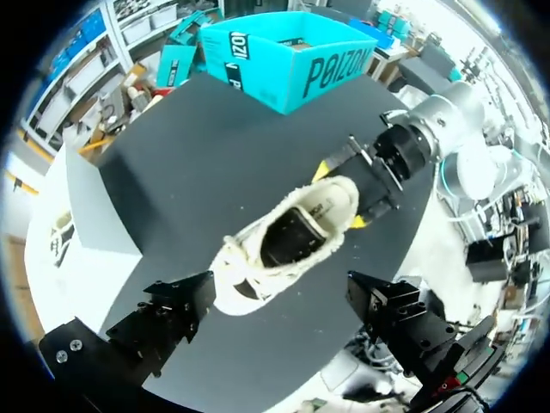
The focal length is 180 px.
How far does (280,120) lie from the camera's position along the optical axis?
33.8 cm

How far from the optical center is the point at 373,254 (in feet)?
0.934

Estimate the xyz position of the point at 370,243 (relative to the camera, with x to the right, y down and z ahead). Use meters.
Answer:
(0.159, 0.055, 0.289)

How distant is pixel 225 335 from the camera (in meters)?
0.226

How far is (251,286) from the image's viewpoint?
194 millimetres

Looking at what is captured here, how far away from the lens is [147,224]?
25.6cm

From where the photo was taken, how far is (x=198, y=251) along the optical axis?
25.7cm

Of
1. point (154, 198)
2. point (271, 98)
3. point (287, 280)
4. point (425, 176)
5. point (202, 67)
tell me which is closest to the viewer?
point (287, 280)

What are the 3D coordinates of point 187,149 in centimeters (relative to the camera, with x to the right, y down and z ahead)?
(-17.8, -12.0, 30.2)

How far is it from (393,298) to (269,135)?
0.328m

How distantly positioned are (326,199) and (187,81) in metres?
0.484

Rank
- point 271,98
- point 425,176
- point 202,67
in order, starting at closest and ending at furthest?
point 271,98 → point 425,176 → point 202,67

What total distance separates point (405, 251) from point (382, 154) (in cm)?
20.4

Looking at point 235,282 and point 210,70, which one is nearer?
point 235,282

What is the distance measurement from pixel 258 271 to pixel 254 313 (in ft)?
0.357

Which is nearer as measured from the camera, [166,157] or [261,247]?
[261,247]

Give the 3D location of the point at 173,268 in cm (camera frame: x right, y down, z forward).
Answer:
(-17.1, 9.0, 24.4)

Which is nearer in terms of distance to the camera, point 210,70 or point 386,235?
point 386,235

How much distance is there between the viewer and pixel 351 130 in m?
0.353

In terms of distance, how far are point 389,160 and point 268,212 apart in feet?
0.650

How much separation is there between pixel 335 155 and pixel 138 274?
0.385m

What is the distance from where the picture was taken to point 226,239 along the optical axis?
21.7 centimetres

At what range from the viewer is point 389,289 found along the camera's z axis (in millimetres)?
71
